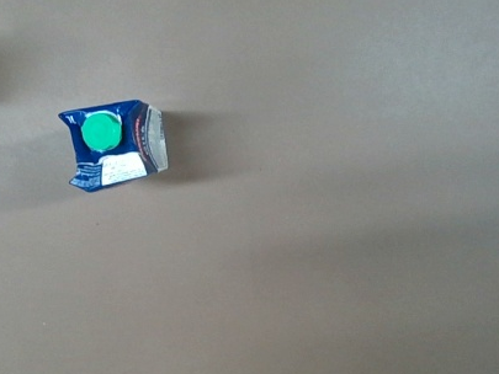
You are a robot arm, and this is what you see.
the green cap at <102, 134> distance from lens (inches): 15
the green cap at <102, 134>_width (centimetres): 3
